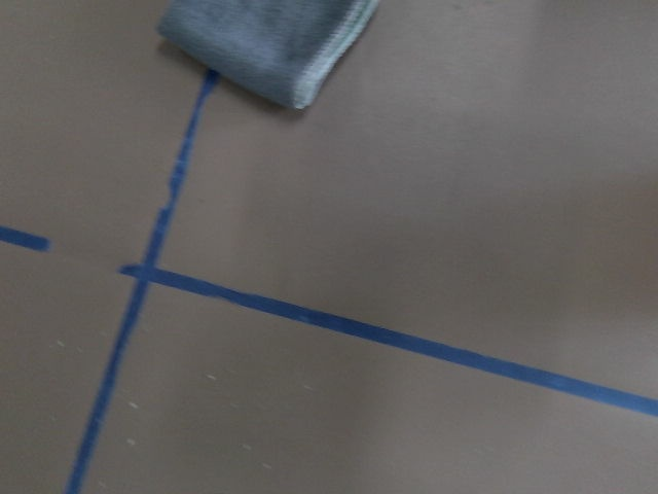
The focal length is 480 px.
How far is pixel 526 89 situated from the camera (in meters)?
0.324

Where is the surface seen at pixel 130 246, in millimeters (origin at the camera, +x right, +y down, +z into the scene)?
(-137, 1, 324)

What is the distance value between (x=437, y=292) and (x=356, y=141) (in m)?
0.115

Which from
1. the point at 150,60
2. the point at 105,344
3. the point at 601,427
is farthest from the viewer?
the point at 150,60

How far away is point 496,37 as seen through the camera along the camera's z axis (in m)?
0.331

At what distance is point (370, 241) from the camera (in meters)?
0.316

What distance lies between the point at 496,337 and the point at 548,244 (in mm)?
69

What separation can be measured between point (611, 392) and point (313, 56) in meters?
0.290

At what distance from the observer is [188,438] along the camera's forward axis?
0.307 m

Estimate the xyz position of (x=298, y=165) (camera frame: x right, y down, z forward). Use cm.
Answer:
(-2.2, -5.5, 32.5)

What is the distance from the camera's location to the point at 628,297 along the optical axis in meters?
0.302

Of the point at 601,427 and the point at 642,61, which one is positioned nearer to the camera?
the point at 601,427

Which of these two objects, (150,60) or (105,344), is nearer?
(105,344)

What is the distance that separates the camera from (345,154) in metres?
0.324

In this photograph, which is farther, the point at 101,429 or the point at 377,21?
the point at 377,21

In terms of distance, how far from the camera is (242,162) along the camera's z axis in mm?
327

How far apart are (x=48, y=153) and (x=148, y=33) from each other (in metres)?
0.112

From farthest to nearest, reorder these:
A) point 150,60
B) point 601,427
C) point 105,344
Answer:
1. point 150,60
2. point 105,344
3. point 601,427

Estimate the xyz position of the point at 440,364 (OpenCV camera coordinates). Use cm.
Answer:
(7.0, 7.6, 30.4)

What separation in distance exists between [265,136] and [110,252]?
0.133 m

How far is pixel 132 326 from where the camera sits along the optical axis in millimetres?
318

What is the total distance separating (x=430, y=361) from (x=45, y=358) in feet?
0.837

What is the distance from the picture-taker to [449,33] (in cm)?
33.3
